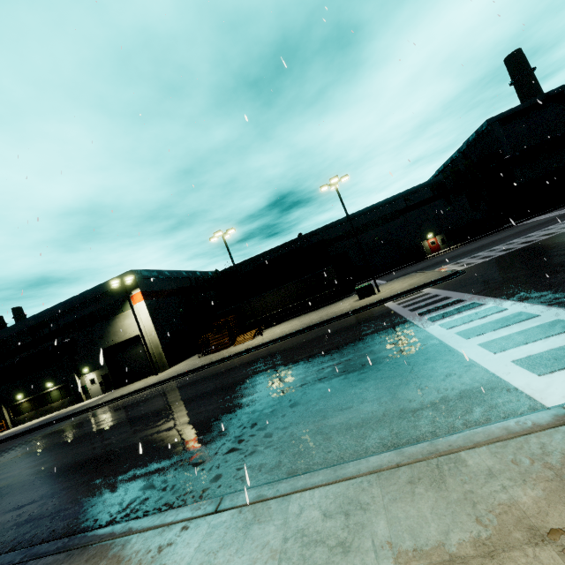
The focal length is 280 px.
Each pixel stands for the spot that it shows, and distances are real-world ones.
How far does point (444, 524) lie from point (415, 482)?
0.63 metres

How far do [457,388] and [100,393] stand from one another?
35.6m

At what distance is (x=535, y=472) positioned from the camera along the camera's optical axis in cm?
293

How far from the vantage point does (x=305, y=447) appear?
5.57 metres

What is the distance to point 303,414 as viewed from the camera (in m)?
7.04

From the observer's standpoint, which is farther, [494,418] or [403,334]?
[403,334]

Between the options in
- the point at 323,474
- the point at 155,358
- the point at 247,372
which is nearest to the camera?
the point at 323,474

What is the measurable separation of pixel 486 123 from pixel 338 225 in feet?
84.9

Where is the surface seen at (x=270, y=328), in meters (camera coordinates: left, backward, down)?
(1.21, -28.67, 4.70)

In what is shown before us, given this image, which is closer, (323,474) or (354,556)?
(354,556)

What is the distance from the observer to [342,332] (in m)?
14.7

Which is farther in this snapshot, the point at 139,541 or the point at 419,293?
the point at 419,293

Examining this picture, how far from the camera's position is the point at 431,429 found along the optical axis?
15.2 ft

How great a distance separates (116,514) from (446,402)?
7.01m

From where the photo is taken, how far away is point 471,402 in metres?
4.92

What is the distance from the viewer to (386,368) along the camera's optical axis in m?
7.83

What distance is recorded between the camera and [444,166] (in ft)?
192

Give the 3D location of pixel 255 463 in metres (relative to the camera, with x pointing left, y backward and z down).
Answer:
(0.54, -5.71, 3.65)

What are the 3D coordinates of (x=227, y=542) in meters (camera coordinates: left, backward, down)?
(0.71, -3.62, 3.33)

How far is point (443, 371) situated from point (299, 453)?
3688 millimetres

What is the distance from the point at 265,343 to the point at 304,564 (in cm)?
1746

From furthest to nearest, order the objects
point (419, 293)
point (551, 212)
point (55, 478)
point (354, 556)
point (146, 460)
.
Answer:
point (551, 212)
point (419, 293)
point (55, 478)
point (146, 460)
point (354, 556)

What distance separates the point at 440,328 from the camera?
366 inches
